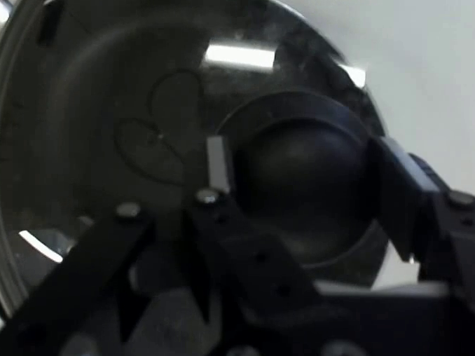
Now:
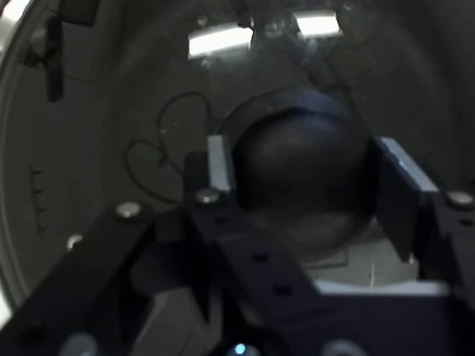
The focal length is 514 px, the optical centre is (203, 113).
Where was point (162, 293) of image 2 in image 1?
on the gripper
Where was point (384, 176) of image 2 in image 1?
on the gripper
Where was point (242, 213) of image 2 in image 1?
on the gripper
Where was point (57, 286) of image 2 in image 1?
on the gripper
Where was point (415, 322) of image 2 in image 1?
on the gripper
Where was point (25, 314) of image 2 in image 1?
on the gripper
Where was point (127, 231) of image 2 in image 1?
on the gripper
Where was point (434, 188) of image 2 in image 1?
on the gripper
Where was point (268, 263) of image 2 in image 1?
on the gripper
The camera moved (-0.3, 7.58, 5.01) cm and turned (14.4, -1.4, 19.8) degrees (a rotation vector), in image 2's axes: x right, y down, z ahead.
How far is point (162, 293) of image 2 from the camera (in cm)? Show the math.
Match in image 1: it moves with the camera, so can't triangulate
Depth by eye ≈ 11.7 cm
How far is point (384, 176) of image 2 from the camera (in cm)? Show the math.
Match in image 1: it moves with the camera, so can't triangulate
Depth by eye ≈ 15.5 cm
